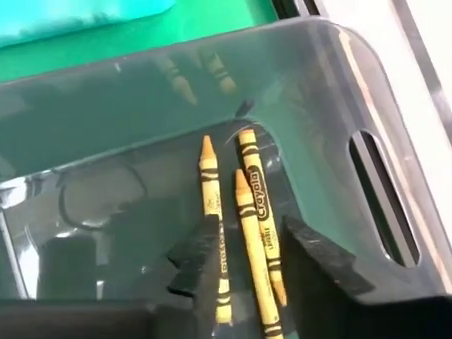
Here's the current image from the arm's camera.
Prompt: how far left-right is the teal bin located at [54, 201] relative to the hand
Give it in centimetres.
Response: My estimate is 9.1 cm to the left.

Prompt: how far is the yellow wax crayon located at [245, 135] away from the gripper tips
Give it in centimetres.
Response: The fingertips are 7.5 cm from the yellow wax crayon located at [245, 135].

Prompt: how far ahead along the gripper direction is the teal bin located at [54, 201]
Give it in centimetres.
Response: It's 4.3 cm.

